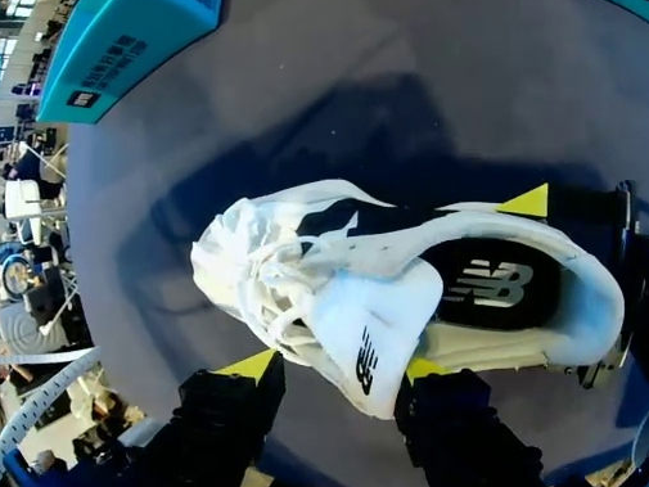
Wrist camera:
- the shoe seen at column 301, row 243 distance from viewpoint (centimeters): 14.0
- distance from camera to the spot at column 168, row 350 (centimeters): 33.3
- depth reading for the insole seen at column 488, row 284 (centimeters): 14.6
